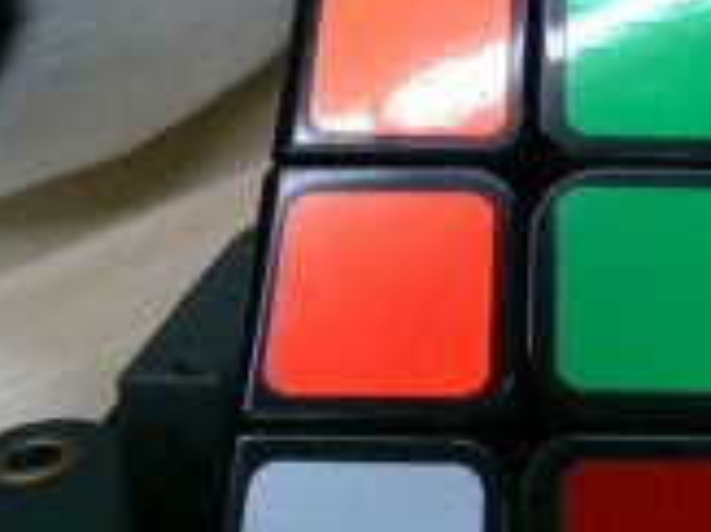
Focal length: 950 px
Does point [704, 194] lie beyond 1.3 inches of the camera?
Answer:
yes
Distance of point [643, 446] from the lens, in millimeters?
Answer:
around 62 millimeters
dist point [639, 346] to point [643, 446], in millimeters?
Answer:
around 7 millimeters
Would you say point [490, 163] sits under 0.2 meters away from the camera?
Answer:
yes
